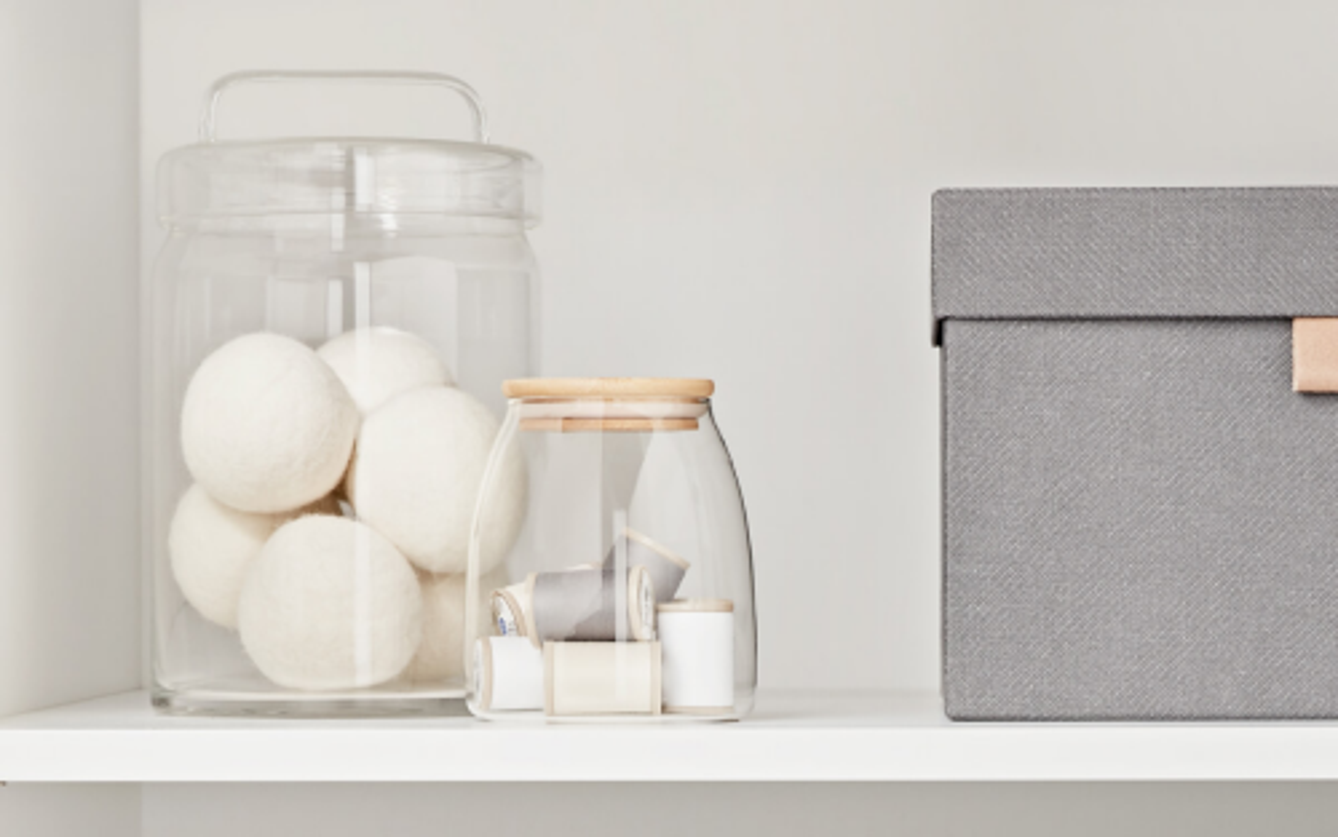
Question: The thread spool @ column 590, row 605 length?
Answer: 4.9 cm

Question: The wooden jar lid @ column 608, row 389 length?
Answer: 8.1 cm

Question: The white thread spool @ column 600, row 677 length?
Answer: 4.3 cm

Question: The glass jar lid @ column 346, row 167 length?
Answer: 15.5 cm

